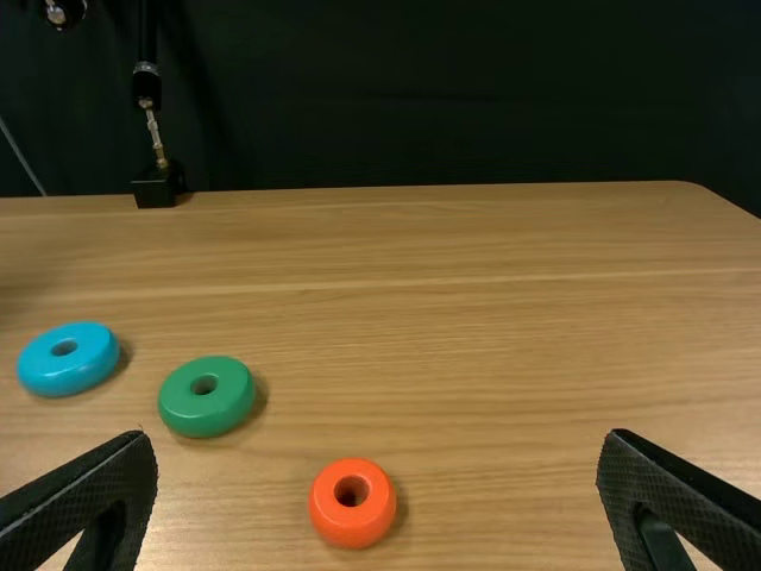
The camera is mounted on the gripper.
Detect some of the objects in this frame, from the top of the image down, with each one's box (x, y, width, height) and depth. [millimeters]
1. blue ring: [17, 322, 103, 75], 308 mm
2. green ring: [158, 356, 98, 82], 277 mm
3. red ring: [309, 458, 87, 90], 212 mm

